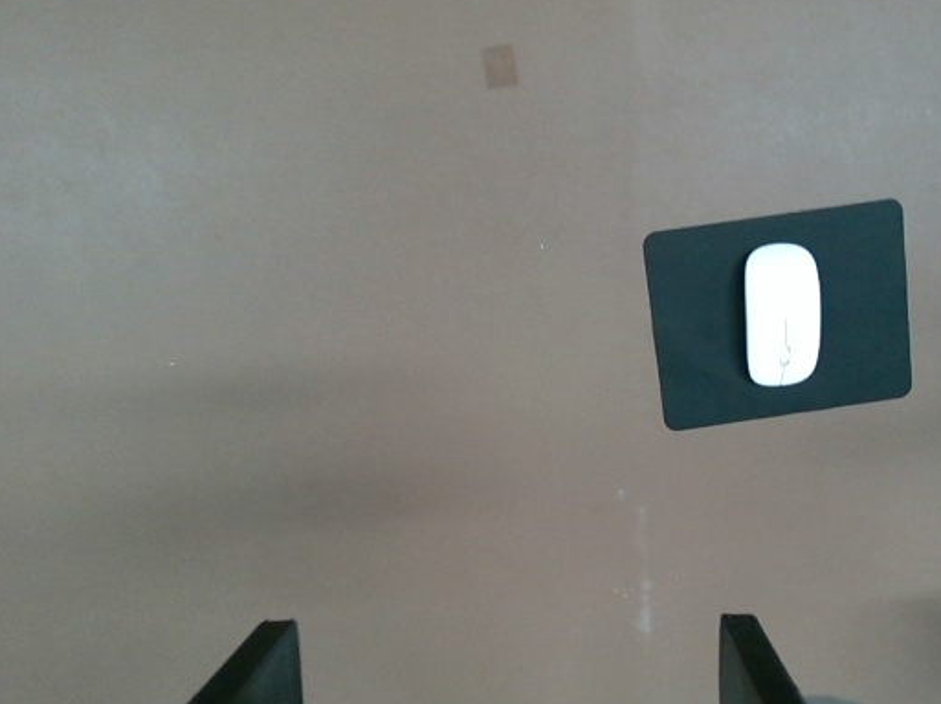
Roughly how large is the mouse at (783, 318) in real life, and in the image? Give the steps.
Real size: about 11.5 cm
Endpoints: (780, 242), (786, 385)
Apparent size = sqrt((786 - 780)^2 + (385 - 242)^2) = 143 px
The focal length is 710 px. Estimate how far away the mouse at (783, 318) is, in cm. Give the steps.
Distance = focal length * real size / apparent size = 710 * 11.5 / 143 = 57.1 cm
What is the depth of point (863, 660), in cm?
63.8
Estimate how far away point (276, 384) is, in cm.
57.0
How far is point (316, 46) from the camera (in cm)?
51.7
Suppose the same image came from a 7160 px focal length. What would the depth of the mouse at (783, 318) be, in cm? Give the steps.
Distance = focal length * real size / apparent size = 7160 * 11.5 / 143 = 575.8 cm
